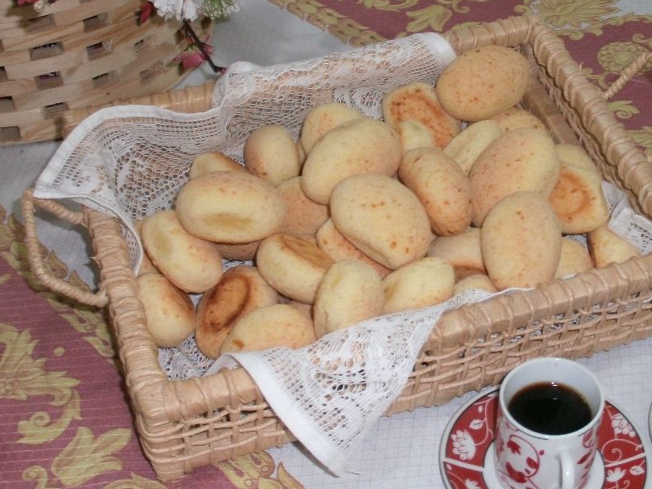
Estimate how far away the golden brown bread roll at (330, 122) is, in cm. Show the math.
Endpoints: (302, 150), (362, 113)
True size ≈ 6.1 cm
Size in the image = √((362 - 302)² + (150 - 113)²) = 70 px
Focal length ≈ 1020 px
Depth = focal length × true size / size in the image = 1020 × 6.1 / 70 = 88.9 cm
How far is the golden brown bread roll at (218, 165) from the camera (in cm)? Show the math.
Endpoints: (188, 174), (243, 165)
True size ≈ 4.7 cm
Size in the image = √((243 - 188)² + (174 - 165)²) = 56 px
Depth = focal length × true size / size in the image = 1020 × 4.7 / 56 = 85.6 cm
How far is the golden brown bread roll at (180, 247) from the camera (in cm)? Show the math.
Endpoints: (143, 219), (216, 284)
True size ≈ 7.4 cm
Size in the image = √((216 - 143)² + (284 - 219)²) = 98 px
Depth = focal length × true size / size in the image = 1020 × 7.4 / 98 = 77.0 cm
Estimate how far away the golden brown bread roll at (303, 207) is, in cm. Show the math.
Endpoints: (300, 177), (300, 237)
True size ≈ 4.9 cm
Size in the image = 237 - 177 = 60 px
Depth = focal length × true size / size in the image = 1020 × 4.9 / 60 = 83.3 cm
